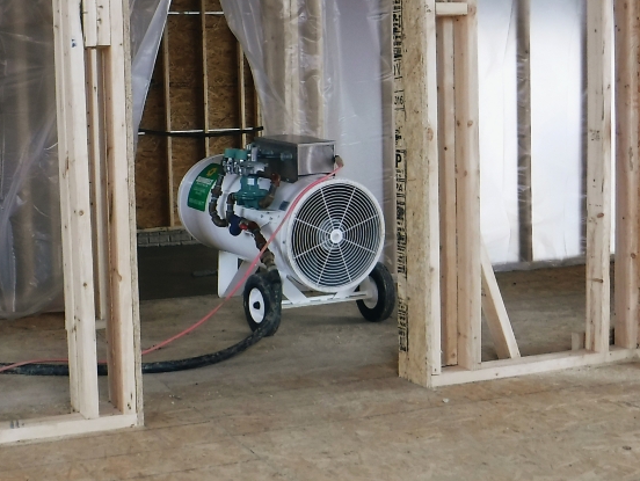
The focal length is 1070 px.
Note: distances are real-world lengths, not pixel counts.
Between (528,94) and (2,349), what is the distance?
12.0 feet

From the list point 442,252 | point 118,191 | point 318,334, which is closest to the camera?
point 118,191

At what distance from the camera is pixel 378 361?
4.52 metres

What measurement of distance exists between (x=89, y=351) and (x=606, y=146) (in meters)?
2.19

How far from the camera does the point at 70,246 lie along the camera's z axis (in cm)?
345

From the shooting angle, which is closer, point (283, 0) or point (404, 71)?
point (404, 71)

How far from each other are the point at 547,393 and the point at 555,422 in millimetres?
368

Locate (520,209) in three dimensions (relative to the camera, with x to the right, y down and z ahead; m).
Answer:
(1.27, -0.20, 6.86)

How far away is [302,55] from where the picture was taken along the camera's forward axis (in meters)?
6.05

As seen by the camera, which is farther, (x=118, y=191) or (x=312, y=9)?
(x=312, y=9)

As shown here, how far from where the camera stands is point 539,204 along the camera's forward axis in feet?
22.6

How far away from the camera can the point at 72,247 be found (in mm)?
3447

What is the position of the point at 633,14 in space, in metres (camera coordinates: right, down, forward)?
(1.26, -0.91, 4.31)

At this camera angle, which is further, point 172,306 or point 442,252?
point 172,306

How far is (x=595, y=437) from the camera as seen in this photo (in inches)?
135

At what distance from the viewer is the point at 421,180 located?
4.01 meters

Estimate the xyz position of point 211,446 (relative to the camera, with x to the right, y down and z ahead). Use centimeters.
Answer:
(-34, 64, 336)

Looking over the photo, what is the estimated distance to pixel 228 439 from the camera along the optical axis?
3433 millimetres

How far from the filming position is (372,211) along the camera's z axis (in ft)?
16.4

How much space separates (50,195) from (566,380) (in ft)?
9.13

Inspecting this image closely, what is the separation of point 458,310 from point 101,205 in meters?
1.42

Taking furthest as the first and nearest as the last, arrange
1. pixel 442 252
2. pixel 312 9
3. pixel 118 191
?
1. pixel 312 9
2. pixel 442 252
3. pixel 118 191

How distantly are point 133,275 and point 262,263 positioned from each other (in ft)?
5.09
